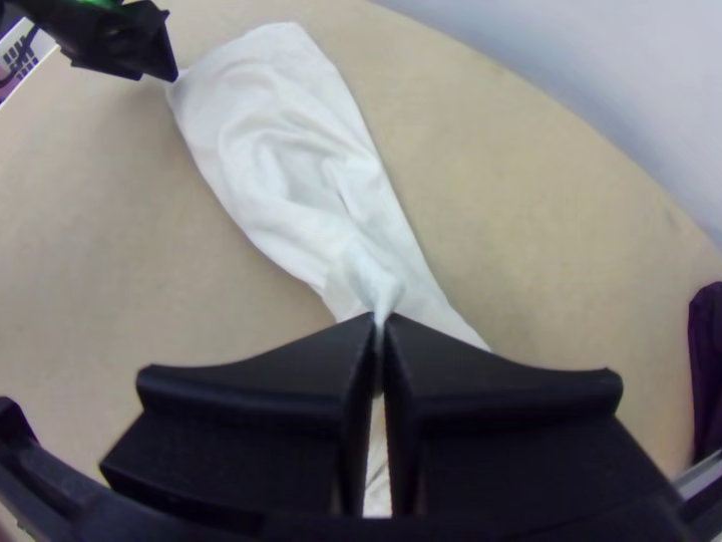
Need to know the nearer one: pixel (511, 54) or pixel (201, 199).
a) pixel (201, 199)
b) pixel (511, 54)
a
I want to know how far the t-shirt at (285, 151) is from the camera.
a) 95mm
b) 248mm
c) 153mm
b
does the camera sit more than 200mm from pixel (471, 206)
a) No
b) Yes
b
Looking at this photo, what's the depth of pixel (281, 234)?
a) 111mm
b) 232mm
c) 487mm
b
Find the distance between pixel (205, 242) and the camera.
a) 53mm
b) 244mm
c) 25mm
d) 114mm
b
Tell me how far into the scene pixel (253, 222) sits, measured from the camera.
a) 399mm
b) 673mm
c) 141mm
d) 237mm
d
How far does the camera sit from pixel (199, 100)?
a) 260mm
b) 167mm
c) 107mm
a
